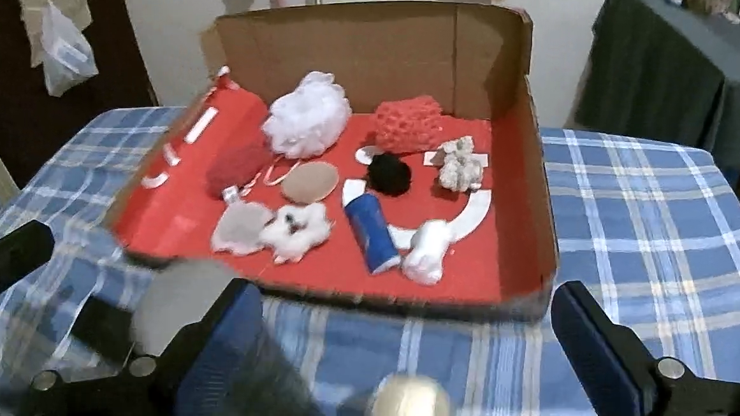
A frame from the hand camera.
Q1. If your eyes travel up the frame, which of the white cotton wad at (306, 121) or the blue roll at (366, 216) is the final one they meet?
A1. the white cotton wad

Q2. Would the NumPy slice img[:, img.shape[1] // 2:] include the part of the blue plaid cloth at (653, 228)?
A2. yes

